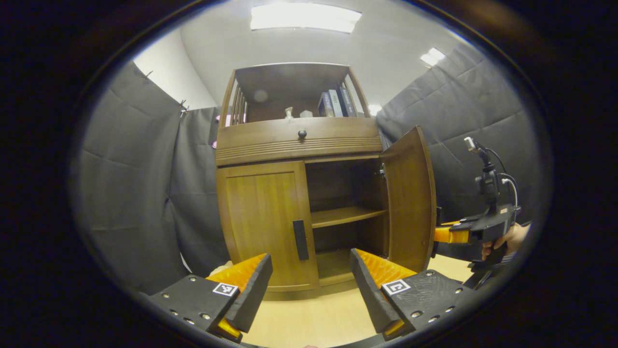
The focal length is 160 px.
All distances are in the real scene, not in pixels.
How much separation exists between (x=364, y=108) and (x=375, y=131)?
0.187 metres

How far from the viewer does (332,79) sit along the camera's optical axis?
76.0 cm

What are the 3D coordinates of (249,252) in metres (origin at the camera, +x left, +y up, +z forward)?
(0.217, -0.320, 0.479)

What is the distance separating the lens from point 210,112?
1086mm

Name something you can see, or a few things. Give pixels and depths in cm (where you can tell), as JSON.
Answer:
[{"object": "shelf", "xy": [340, 216]}, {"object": "bench", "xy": [314, 319]}, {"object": "shoe cabinet", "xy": [299, 193], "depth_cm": 52.5}]

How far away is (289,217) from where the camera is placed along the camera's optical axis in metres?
0.512

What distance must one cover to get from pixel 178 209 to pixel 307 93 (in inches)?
50.35

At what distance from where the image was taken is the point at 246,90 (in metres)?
0.764

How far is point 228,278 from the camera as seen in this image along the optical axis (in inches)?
4.62

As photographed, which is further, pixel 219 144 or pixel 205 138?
pixel 205 138

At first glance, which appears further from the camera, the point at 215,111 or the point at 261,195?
the point at 215,111

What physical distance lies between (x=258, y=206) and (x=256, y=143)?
25.5cm

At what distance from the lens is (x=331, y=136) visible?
1.859 feet

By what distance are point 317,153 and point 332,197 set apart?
0.470m

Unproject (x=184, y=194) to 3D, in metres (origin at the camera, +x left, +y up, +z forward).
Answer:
(0.888, -0.147, 0.837)

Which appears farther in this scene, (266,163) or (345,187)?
(345,187)

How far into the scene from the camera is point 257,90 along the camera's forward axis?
784 millimetres

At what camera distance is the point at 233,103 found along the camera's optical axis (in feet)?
1.990
